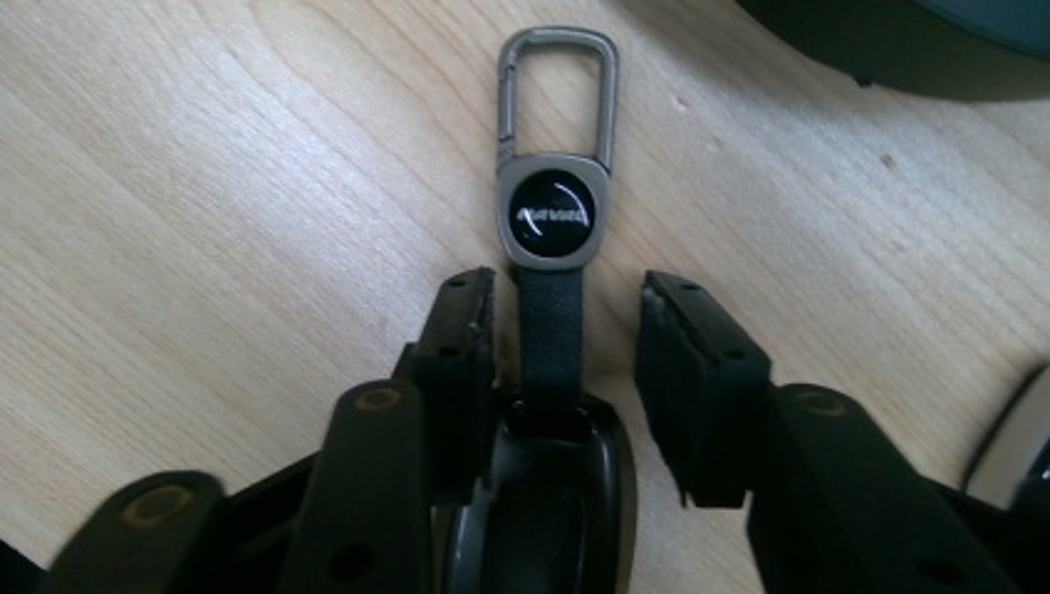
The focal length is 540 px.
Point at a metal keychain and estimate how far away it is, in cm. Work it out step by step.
Position in the image: (553, 184)
Opposite edges: (498, 148), (610, 148)
Size in the image = 610 - 498 = 112 px
Actual size ≈ 2.1 cm
Distance = focal length × actual size / size in the image = 540 × 2.1 / 112 = 10.1 cm
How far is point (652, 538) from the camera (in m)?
0.122
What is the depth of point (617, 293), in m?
0.109
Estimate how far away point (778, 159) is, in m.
0.102
